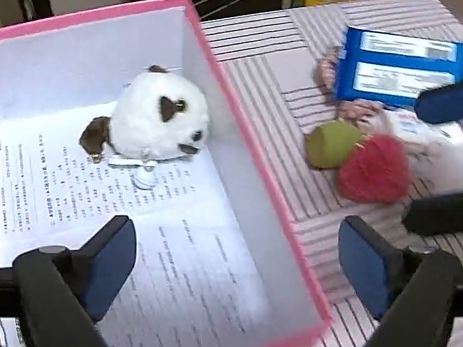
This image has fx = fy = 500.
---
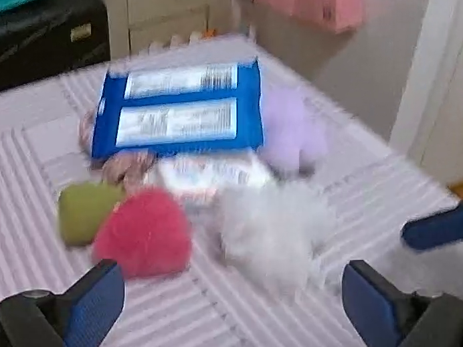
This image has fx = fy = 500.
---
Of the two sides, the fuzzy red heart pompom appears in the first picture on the right.
